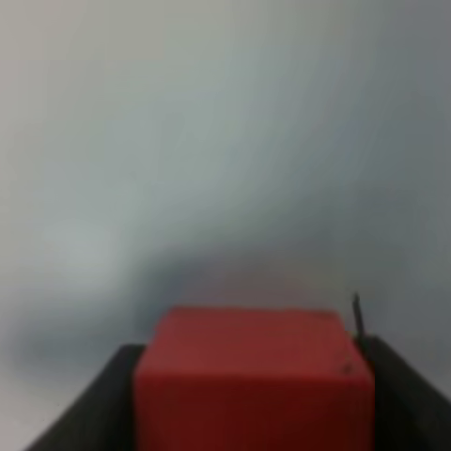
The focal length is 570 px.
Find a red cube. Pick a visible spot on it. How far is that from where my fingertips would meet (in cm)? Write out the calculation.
Where the fingertips would meet: at (238, 368), depth ≈ 12.0 cm
Red cube: at (231, 380), depth ≈ 9.2 cm
Ahead = object depth - fingertip depth = 9.2 - 12.0 = -2.8 cm
Right of the fingertips ≈ -0.2 cm
Down from the fingertips ≈ -0.5 cm
Distance = sqrt(ahead^2 + right^2 + down^2) = sqrt((-2.8)^2 + (-0.2)^2 + (-0.5)^2) = 2.9 cm
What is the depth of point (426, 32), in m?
0.125
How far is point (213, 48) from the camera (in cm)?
12.7
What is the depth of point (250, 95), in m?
0.127
